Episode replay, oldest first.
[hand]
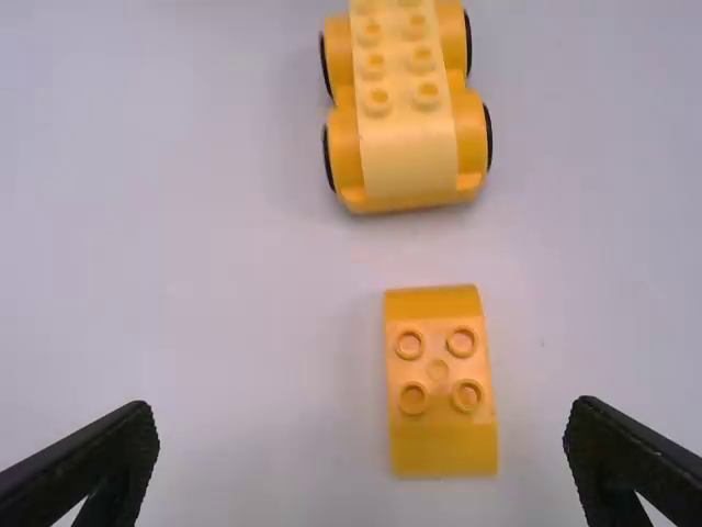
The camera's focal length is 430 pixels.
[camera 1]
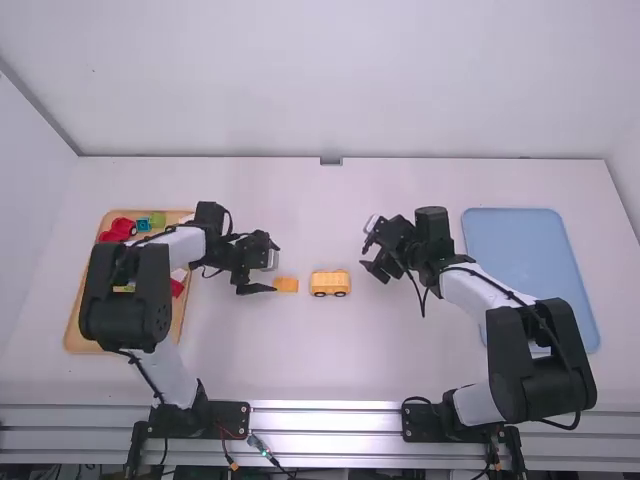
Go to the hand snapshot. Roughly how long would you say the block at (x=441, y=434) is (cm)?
5.8 centimeters
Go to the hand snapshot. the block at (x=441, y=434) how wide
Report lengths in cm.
3.0 centimeters
